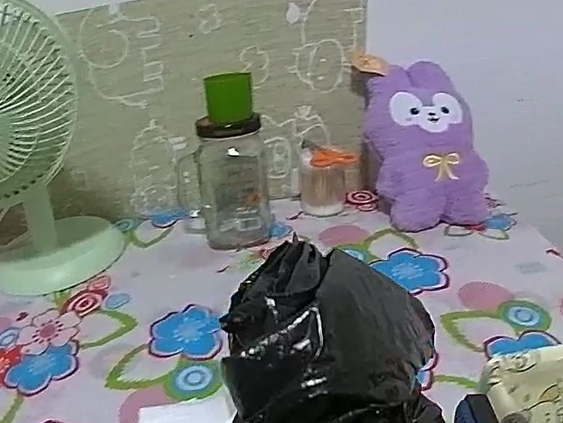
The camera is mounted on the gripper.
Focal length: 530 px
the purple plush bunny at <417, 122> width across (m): 0.117
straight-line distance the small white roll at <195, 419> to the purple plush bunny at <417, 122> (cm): 42.7
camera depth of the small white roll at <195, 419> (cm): 32.8
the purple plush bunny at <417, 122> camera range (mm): 610
